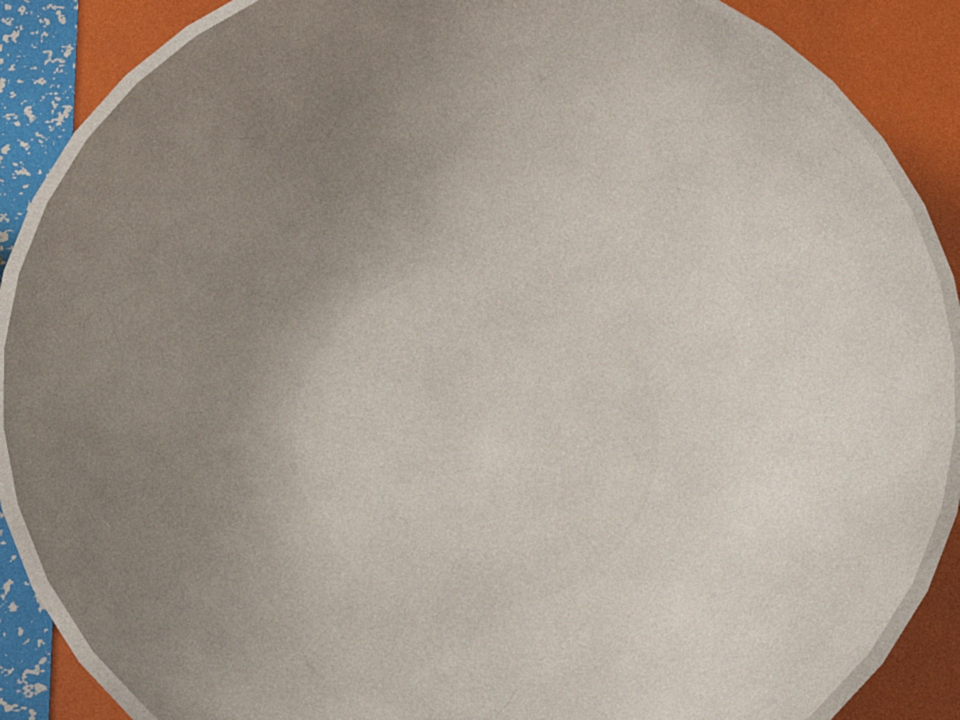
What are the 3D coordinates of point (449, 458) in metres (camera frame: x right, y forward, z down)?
(-0.007, 0.400, 0.021)

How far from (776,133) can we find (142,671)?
0.565 ft

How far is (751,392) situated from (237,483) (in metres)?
0.112

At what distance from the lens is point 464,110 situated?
0.415 metres

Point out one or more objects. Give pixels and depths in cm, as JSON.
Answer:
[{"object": "bowl", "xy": [479, 371], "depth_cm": 40.8}]

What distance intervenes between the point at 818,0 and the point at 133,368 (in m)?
0.188

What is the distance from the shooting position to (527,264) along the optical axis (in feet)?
1.369

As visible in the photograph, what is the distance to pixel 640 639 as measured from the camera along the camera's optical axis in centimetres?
38.1

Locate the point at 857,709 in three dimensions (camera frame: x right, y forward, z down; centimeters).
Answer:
(7.8, 38.5, 7.2)

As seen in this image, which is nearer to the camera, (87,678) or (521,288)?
(87,678)

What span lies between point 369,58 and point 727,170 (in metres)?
0.082

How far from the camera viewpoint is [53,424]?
368 mm

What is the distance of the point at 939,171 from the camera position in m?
0.433

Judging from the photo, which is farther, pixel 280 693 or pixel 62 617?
pixel 280 693

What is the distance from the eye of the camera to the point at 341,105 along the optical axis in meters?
0.410

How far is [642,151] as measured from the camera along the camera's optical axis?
413 millimetres

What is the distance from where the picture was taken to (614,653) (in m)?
0.380

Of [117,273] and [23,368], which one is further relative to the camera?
[117,273]
